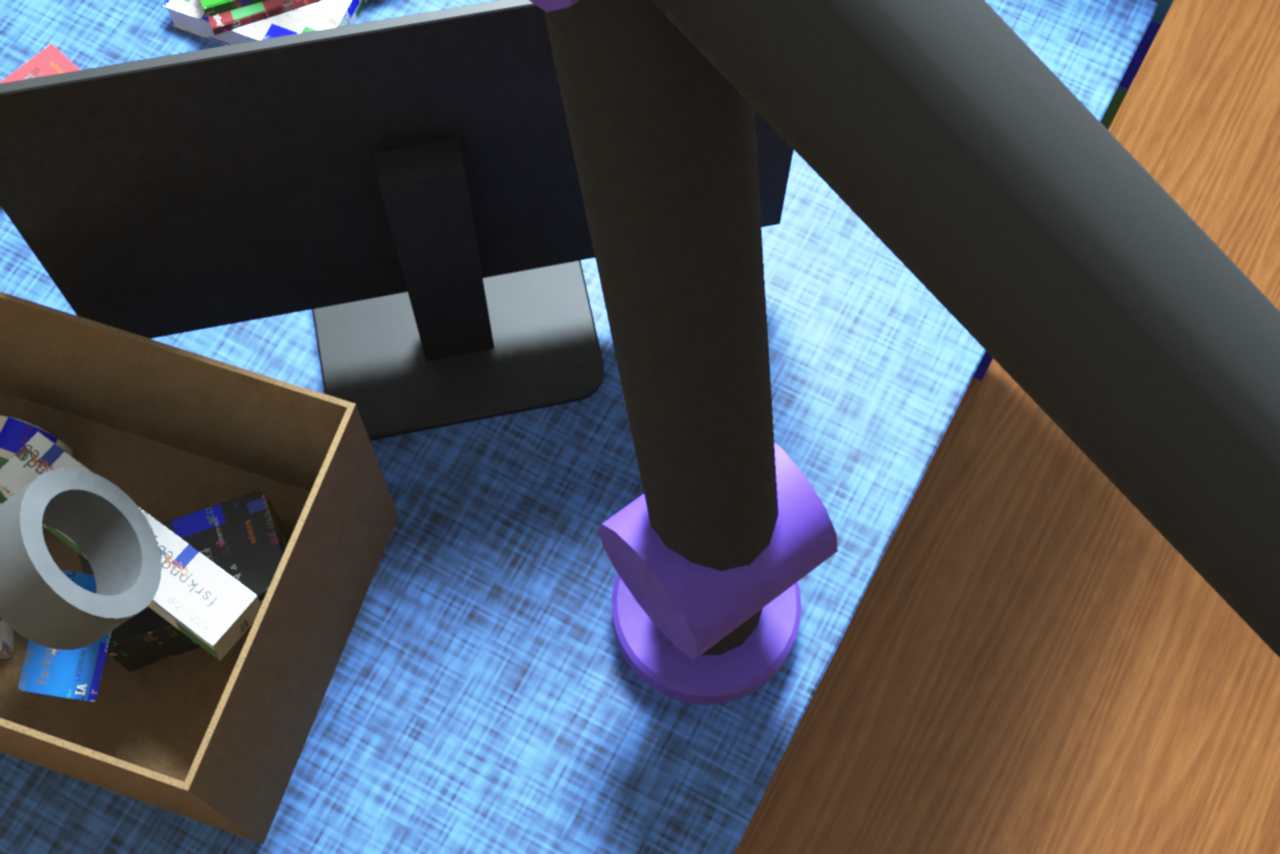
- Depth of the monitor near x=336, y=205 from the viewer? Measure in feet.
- 3.6 ft
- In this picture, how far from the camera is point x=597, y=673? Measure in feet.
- 4.0 ft
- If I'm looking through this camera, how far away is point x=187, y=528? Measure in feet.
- 3.9 ft
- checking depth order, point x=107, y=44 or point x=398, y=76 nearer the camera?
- point x=398, y=76
